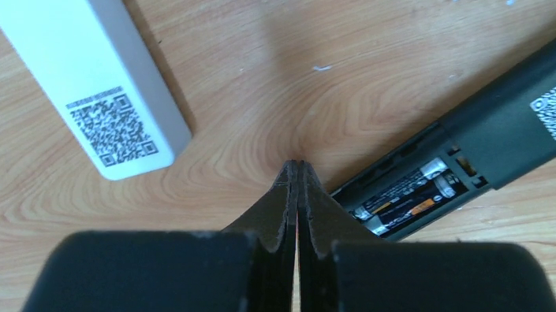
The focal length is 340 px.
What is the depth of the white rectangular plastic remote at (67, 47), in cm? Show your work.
True size: about 4.0 cm
Endpoints: (31, 73), (125, 8)
Size in pixels = sqrt((125 - 31)^2 + (73 - 8)^2) = 114 px
Distance from the camera = focal length * true size / size in pixels = 340 * 4.0 / 114 = 11.9 cm
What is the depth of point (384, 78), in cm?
13.0
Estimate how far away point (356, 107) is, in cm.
13.7
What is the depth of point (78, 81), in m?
0.120
